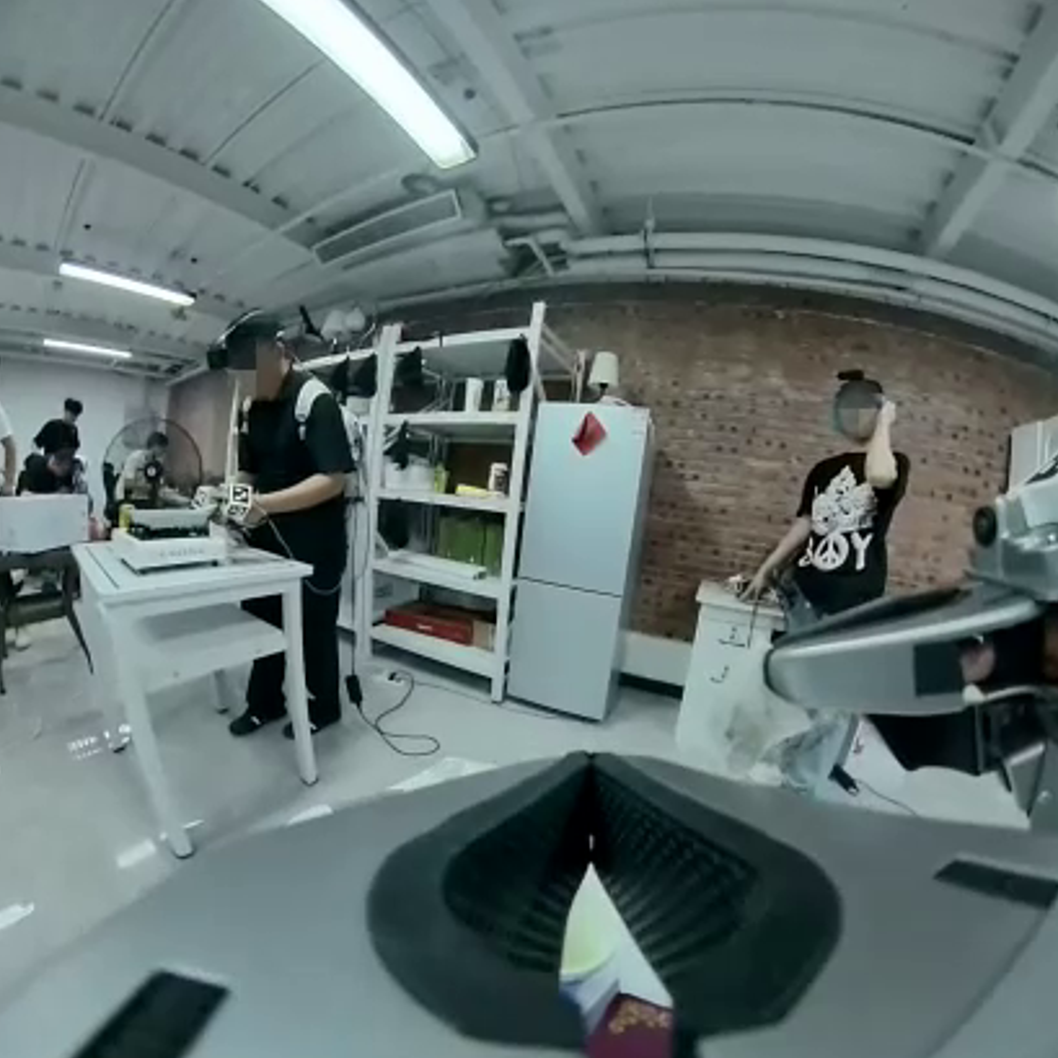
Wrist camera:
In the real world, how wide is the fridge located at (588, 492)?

About 54.8 cm across.

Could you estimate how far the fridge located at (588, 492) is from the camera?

That's 172.6 cm.

